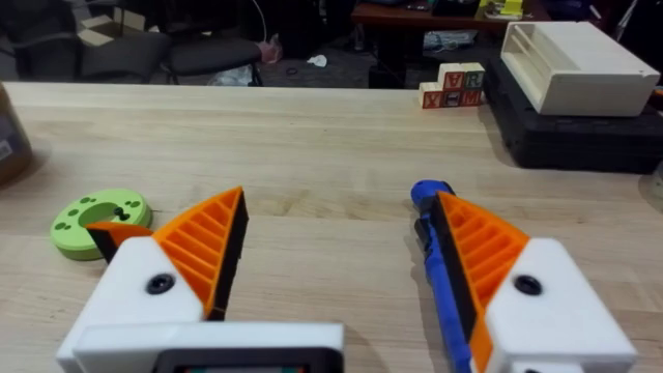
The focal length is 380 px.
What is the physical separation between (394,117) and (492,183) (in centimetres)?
18.5

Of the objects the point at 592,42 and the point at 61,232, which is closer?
the point at 61,232

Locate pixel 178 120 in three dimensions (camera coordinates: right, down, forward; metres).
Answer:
(-0.239, -0.091, 0.574)

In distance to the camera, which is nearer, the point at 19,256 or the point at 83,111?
the point at 19,256

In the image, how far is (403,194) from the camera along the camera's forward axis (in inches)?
17.06

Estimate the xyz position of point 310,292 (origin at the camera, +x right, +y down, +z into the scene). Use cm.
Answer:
(-2.3, 9.9, 33.4)

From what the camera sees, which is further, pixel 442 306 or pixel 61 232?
pixel 61 232

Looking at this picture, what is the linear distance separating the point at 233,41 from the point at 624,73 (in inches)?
81.03

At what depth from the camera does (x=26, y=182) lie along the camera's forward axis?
0.462 m

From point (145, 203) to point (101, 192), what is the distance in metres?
0.057

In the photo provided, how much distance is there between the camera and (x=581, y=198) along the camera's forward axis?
0.424m

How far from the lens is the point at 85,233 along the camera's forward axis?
0.367m

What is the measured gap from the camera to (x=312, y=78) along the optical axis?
2851mm

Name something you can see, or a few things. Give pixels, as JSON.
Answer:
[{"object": "blue screwdriver", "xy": [440, 270]}, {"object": "green ring disc", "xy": [98, 217]}]

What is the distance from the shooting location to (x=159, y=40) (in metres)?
1.919

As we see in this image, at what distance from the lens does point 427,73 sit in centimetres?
273.4

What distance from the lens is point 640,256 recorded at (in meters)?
0.358

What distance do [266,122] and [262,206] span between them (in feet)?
0.605
